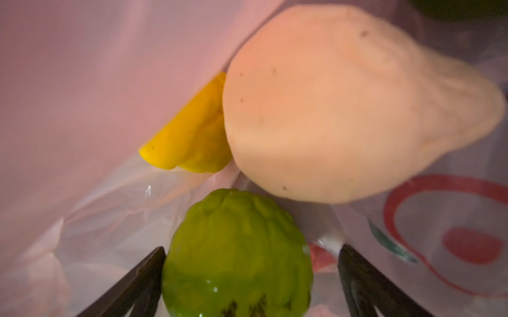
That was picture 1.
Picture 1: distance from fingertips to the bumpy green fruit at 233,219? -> 2.7cm.
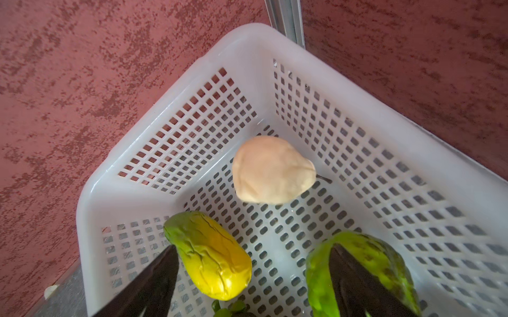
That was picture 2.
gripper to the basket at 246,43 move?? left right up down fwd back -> Left 0.1cm, up 9.9cm, forward 13.7cm.
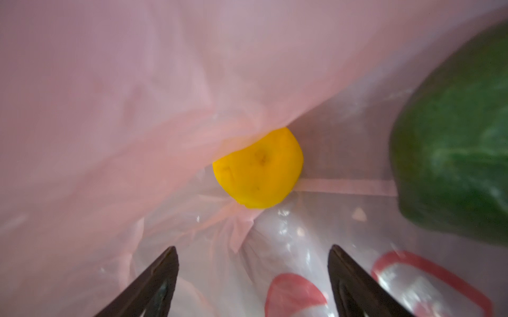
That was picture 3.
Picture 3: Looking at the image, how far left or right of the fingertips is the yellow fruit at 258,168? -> Right 0.7cm.
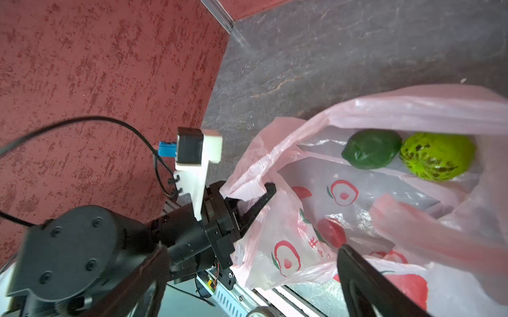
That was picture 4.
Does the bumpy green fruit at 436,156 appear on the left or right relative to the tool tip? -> Right.
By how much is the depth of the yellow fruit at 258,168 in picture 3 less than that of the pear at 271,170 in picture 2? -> 3.7cm.
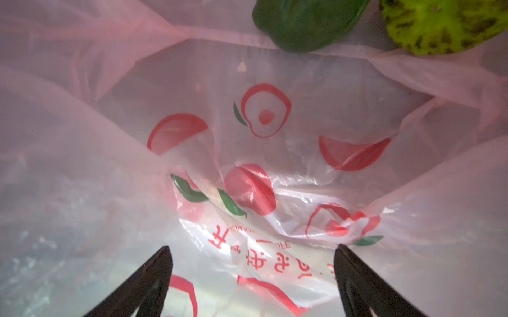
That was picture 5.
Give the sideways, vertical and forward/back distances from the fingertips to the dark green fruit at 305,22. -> Right 3.9cm, up 10.8cm, forward 8.4cm.
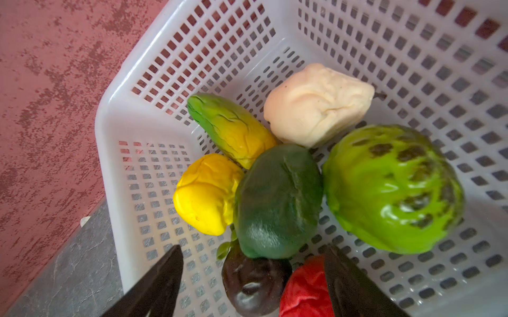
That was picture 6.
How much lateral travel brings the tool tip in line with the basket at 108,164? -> Left 13.4cm.
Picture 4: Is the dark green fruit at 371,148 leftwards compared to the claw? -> No.
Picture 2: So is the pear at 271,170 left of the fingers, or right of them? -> Right.
